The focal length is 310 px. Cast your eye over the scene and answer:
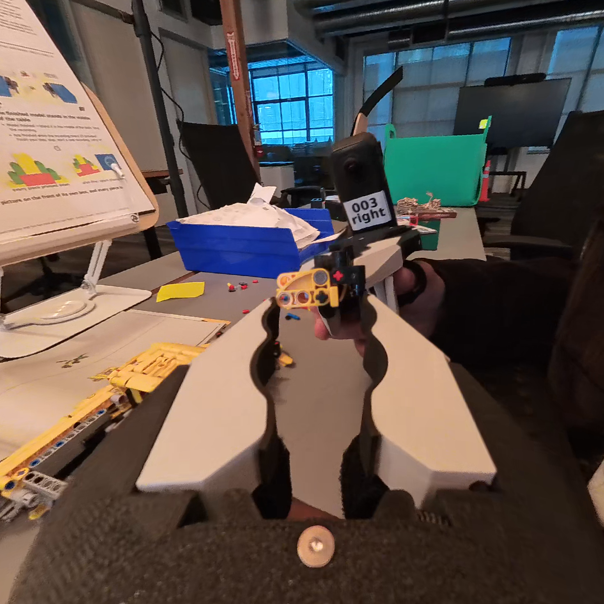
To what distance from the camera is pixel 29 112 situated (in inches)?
18.16

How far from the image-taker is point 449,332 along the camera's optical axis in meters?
0.303

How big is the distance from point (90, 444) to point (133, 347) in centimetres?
19.6

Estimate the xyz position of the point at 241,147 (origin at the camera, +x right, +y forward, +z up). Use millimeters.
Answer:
(-303, 1743, 784)

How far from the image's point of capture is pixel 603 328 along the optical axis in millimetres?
221

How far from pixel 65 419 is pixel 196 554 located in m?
0.259

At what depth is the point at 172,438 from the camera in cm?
7.1

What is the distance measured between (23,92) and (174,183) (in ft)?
1.286

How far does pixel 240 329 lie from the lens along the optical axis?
0.109 metres

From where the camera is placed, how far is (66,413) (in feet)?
0.908

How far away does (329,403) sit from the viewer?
299 millimetres

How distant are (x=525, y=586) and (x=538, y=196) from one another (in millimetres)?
1455

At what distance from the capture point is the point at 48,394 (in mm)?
303

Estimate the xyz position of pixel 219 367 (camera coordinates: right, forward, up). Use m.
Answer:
(-0.024, 0.092, -0.020)
